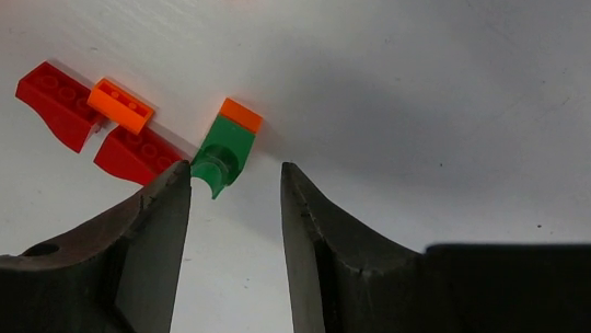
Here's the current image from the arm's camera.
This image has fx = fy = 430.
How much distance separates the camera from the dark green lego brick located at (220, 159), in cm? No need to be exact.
15 cm
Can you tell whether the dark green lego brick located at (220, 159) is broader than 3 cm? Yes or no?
no
